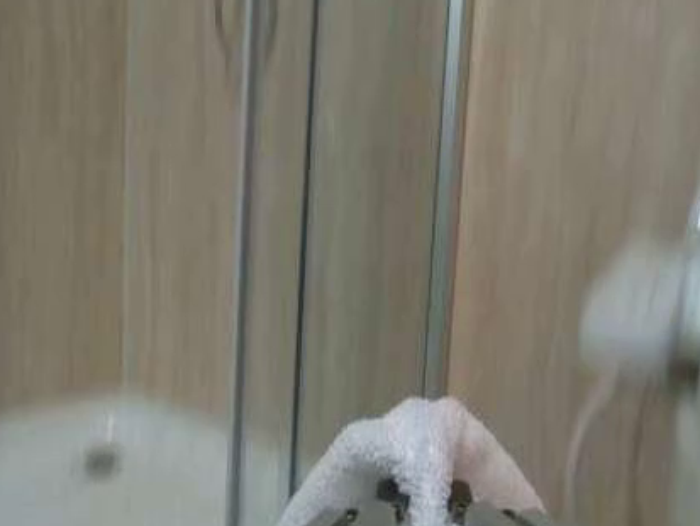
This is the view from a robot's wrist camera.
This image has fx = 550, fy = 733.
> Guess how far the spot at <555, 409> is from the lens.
~84.6 cm
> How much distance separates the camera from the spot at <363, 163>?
~102.5 cm
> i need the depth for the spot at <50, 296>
~125.2 cm
